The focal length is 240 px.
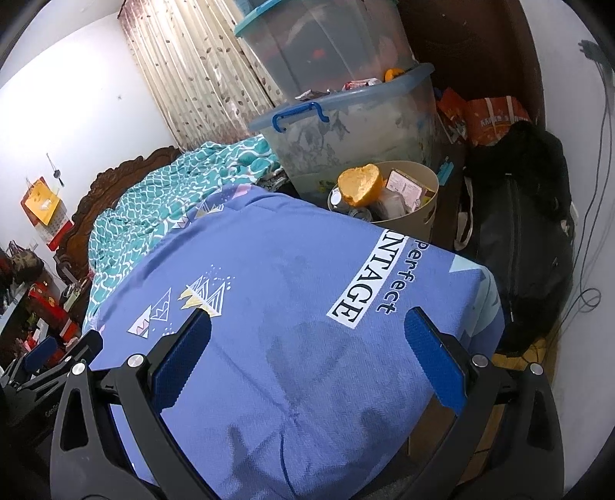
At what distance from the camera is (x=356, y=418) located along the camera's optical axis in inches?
5.94

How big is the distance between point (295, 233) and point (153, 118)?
8.589 ft

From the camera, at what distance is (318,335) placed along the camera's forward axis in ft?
0.751

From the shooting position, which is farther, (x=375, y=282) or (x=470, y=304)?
(x=375, y=282)

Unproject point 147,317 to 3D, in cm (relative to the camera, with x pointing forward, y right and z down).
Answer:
(38.7, -32.4, 14.2)

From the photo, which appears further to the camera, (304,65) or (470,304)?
(304,65)

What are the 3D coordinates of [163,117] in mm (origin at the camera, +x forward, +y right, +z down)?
(1952, -1577, -1415)

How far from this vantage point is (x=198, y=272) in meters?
0.431

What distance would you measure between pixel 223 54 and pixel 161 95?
1171 millimetres

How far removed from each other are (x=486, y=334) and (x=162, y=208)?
5.030 feet

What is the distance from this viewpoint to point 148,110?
1807 millimetres

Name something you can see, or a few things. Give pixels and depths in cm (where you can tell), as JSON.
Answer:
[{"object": "carton", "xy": [406, 189], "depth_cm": 39.4}, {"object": "beige round bin", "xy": [427, 208], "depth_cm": 34.4}, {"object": "black bag", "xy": [519, 231]}, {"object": "yellow heart-shaped sponge", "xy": [361, 183], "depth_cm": 37.8}]

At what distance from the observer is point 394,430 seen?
0.135 metres

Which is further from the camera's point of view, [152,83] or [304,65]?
[152,83]

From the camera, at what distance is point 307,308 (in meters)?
0.262

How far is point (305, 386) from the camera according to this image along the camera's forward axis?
0.624 feet

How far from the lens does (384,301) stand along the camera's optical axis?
228 mm

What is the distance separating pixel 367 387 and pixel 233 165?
1.028 m
